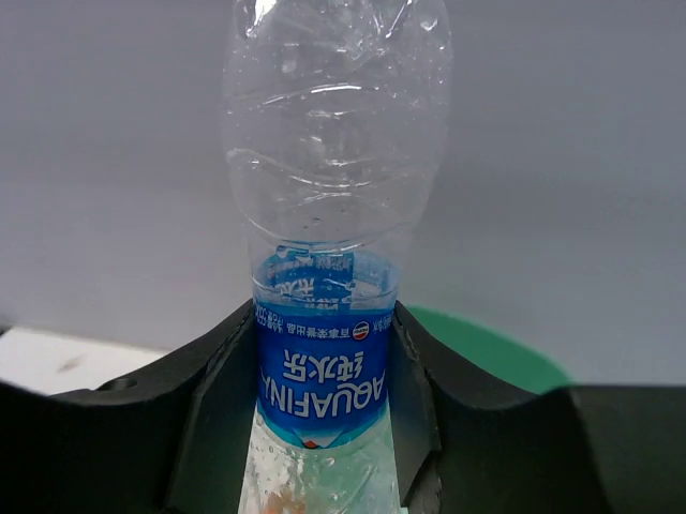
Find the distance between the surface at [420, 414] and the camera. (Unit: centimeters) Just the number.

7.7

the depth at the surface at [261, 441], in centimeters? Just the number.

13.4

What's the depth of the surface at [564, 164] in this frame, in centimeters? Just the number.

40.7

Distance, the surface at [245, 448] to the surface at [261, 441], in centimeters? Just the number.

2.0

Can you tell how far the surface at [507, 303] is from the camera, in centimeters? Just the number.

52.1

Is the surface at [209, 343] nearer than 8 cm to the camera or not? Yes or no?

no

